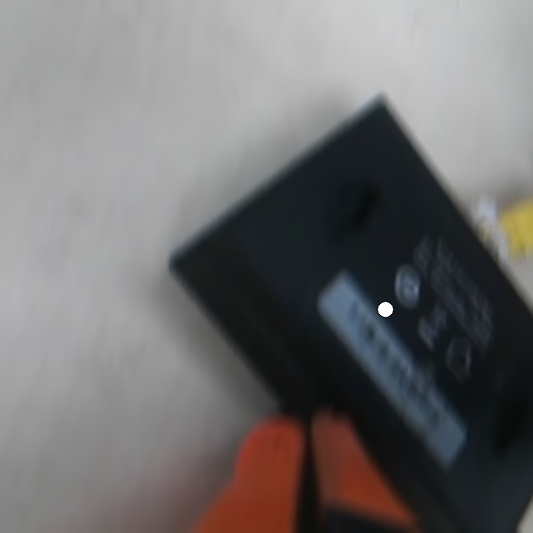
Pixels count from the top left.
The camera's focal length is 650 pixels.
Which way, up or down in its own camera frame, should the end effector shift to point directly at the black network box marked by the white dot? Up.
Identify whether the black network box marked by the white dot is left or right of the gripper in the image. Right.
